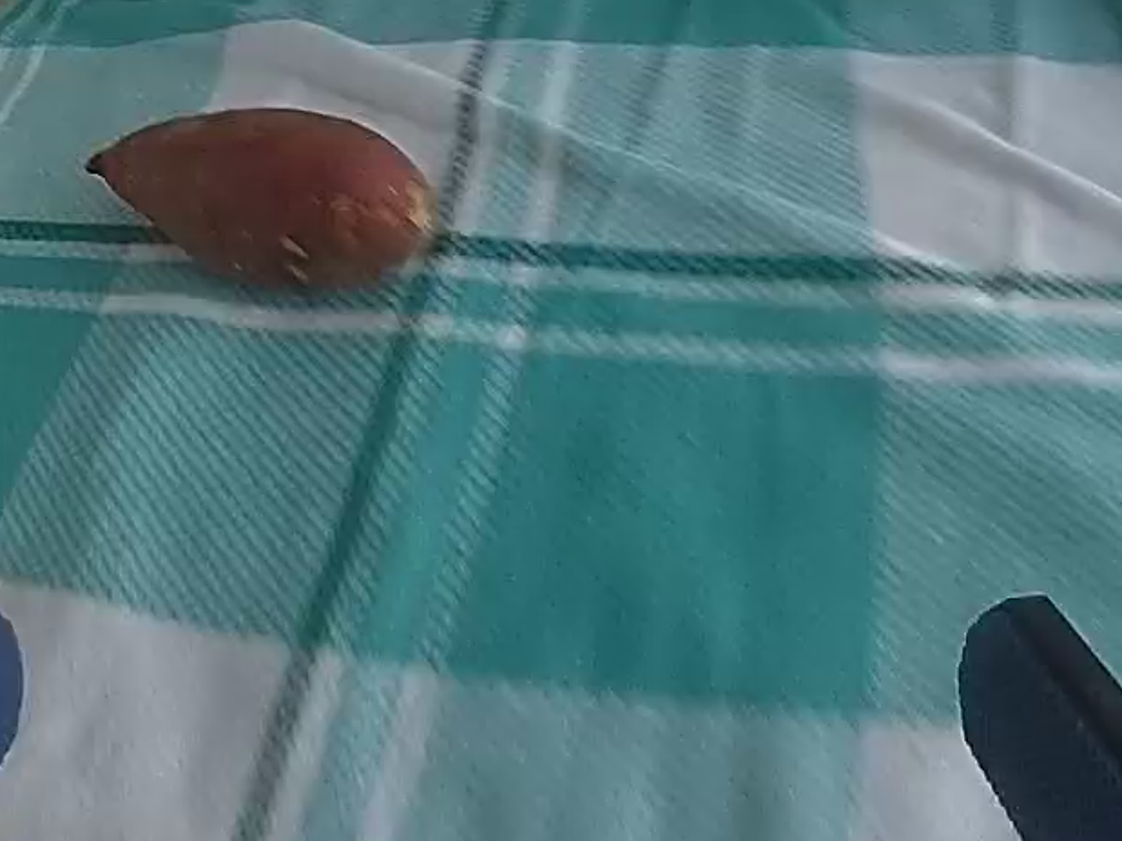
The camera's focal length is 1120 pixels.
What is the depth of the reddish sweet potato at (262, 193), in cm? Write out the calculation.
True size ≈ 3.8 cm
Edge pixels: (262, 109), (262, 285)
Size in the image = 285 − 109 = 176 px
Distance from the camera = focal length × true size / size in the image = 1120 × 3.8 / 176 = 24.2 cm
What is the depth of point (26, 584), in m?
0.210
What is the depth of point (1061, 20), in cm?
26.7
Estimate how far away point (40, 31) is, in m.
0.350
